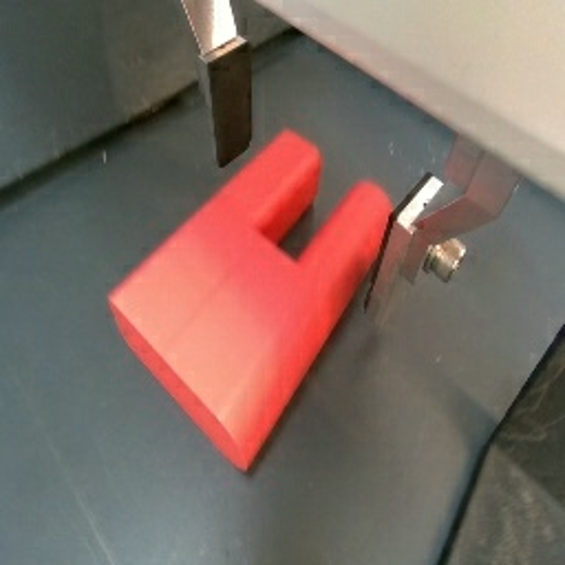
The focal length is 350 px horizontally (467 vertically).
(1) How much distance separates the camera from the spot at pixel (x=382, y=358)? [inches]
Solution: Approximately 5.4 in.
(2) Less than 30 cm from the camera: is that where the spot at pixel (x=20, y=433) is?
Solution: Yes.
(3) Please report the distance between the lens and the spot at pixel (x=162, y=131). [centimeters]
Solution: Looks like 20.2 cm.
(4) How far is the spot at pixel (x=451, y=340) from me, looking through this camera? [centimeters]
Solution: Depth: 14.3 cm.
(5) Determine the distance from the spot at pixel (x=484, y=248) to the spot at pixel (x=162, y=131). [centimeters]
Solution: Roughly 18.1 cm.
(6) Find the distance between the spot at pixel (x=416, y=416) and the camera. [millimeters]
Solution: Its depth is about 126 mm.
